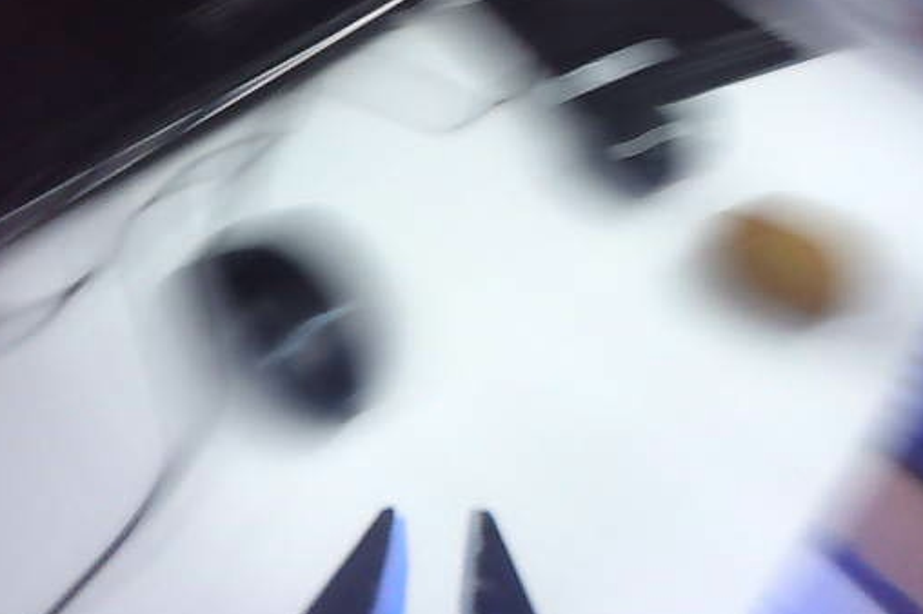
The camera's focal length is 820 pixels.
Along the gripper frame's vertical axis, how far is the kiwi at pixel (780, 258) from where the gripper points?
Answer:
down 15.2 cm
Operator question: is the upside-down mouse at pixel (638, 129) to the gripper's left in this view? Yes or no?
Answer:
no
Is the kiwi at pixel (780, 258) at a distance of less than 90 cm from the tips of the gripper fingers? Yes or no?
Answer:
yes
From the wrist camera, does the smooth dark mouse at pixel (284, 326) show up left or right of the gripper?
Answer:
left
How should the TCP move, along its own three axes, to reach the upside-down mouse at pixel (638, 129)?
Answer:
right 7.3 cm, then down 11.0 cm, then forward 35.0 cm
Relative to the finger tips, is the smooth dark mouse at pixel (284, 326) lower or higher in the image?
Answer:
higher
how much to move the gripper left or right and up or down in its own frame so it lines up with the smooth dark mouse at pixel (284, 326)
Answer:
left 9.2 cm, then down 14.2 cm
